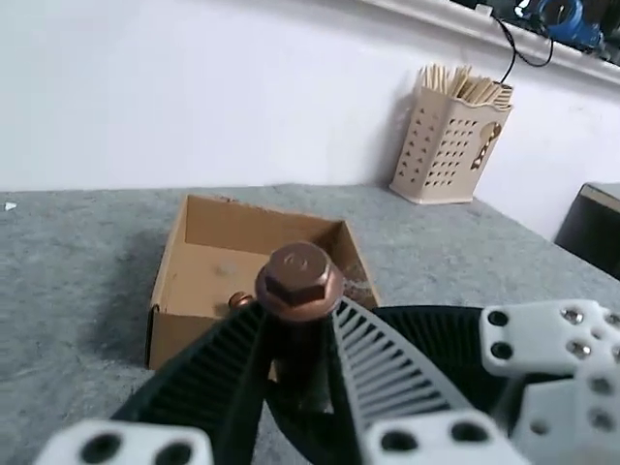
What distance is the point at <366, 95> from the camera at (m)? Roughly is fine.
It's about 0.60 m away.
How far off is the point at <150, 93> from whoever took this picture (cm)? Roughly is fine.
About 44 cm.
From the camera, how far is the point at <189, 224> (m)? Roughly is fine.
Depth: 0.39 m.
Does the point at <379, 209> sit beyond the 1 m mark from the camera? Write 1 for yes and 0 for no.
0
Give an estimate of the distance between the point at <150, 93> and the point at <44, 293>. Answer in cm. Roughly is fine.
They're about 23 cm apart.
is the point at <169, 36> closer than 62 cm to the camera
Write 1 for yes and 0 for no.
1
